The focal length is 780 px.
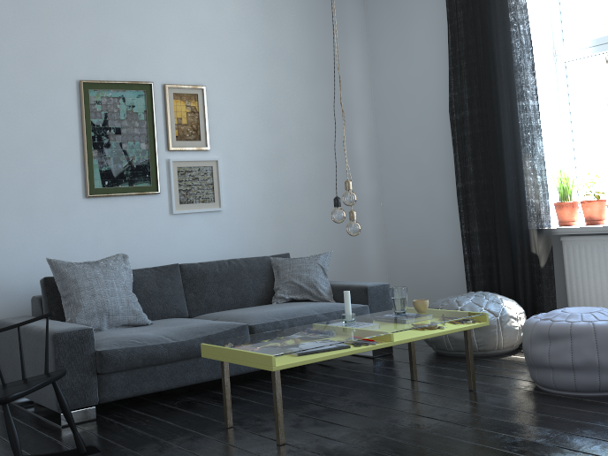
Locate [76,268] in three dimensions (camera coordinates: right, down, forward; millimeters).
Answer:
(-1365, 240, 4650)

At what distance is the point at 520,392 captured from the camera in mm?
4089

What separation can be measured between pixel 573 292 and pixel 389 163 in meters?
2.01

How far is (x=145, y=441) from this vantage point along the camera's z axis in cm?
363

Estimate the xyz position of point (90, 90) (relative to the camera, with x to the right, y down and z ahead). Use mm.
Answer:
(-1487, -956, 5319)

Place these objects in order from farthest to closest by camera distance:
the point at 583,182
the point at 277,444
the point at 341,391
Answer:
the point at 583,182 → the point at 341,391 → the point at 277,444

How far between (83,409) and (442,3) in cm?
416

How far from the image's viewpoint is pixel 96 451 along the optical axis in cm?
338

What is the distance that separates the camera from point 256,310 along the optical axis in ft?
16.7

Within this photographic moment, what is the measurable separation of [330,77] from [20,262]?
3054mm

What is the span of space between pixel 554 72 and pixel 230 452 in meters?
4.08

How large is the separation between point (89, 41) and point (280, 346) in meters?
5.33

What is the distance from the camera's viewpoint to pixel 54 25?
517 cm

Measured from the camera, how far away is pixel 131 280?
193 inches

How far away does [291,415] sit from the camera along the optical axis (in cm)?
393

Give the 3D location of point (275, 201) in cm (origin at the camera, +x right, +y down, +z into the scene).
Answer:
(-23, -21, 625)

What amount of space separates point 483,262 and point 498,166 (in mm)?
727

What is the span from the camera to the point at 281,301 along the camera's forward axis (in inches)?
218

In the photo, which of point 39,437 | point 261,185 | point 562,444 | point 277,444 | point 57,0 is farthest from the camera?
point 261,185

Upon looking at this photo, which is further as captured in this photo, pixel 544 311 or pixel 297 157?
pixel 297 157

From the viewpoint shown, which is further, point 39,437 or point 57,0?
point 57,0

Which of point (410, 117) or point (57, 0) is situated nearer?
point (57, 0)

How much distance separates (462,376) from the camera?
455 cm
